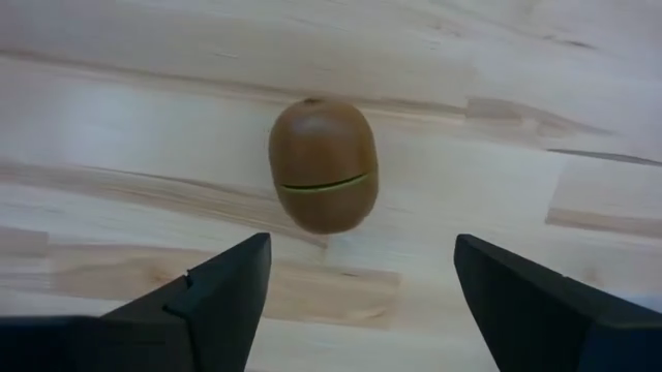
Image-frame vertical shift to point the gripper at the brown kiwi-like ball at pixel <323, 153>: up
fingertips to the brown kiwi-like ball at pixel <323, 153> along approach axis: 67 millimetres
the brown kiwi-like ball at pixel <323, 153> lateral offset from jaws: left: 16 millimetres
